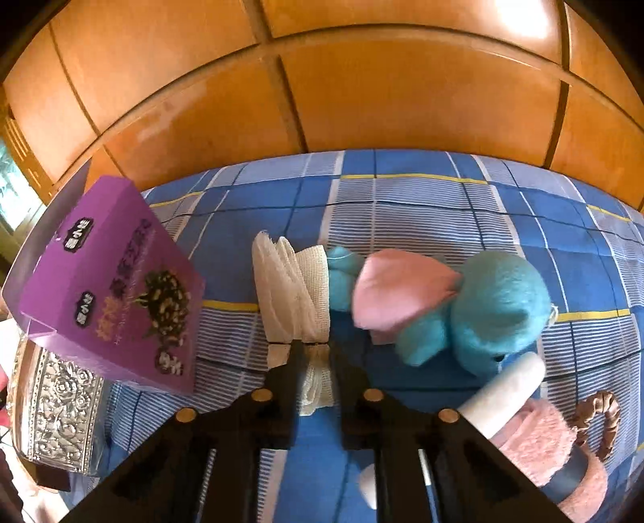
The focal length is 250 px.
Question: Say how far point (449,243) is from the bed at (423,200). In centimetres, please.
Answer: 5.5 centimetres

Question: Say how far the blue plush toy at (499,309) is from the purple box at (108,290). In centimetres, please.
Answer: 19.5 centimetres

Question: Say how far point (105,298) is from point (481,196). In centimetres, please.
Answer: 31.4 centimetres

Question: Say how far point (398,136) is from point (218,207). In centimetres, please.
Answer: 24.6 centimetres

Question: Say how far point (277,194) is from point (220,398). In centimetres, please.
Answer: 20.7 centimetres

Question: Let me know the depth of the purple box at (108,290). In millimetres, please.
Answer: 94 millimetres

